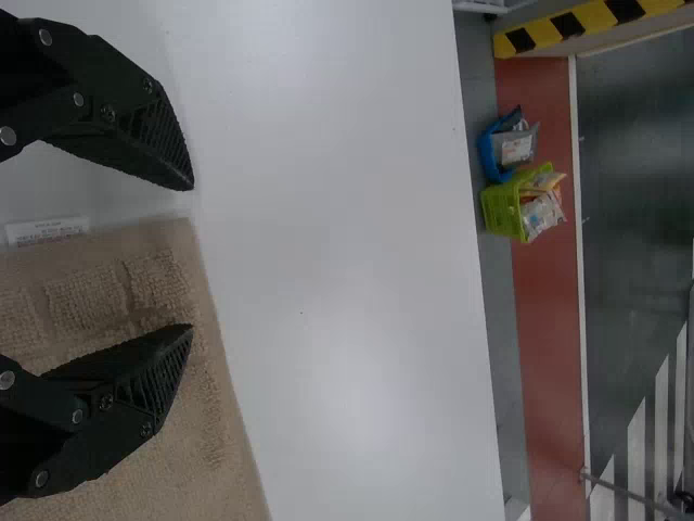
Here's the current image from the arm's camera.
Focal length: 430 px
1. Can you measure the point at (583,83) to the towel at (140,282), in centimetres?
About 303.8 cm
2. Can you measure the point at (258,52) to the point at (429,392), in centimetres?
About 26.9 cm
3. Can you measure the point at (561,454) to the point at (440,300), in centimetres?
About 302.5 cm
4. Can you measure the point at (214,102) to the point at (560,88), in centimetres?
About 263.6 cm
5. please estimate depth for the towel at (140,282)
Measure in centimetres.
About 18.8 cm
